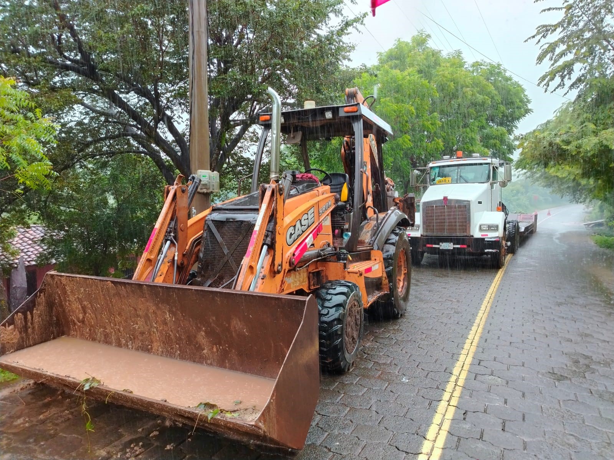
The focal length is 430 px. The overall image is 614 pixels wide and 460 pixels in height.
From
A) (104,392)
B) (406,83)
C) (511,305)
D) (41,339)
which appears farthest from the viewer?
(406,83)

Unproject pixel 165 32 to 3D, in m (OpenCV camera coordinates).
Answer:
(-3.01, -4.20, 9.11)

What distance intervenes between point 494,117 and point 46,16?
21615mm

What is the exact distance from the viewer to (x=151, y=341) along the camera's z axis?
3551mm

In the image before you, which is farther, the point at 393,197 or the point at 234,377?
the point at 393,197

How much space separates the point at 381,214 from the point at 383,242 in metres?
0.72

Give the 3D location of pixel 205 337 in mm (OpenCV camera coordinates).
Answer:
(-788, 838, 3346)

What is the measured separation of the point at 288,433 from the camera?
2549 mm

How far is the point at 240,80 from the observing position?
30.6ft

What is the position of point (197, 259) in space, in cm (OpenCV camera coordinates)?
(-118, 32, 464)

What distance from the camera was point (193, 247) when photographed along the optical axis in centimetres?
460

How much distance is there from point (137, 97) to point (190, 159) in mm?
5422

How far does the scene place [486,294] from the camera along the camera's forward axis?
8.29 meters

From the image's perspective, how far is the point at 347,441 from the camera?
3238mm

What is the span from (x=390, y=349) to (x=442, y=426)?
185 centimetres

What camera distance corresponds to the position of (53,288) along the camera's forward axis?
4.03m

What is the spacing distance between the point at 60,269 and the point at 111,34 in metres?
5.79

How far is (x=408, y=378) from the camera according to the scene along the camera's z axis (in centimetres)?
440

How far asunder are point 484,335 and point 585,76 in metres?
9.81

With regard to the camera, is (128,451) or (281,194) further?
(281,194)

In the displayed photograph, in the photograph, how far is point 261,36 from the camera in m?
9.34

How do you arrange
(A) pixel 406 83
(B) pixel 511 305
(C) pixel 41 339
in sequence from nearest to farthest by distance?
(C) pixel 41 339
(B) pixel 511 305
(A) pixel 406 83

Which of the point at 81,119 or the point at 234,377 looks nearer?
the point at 234,377
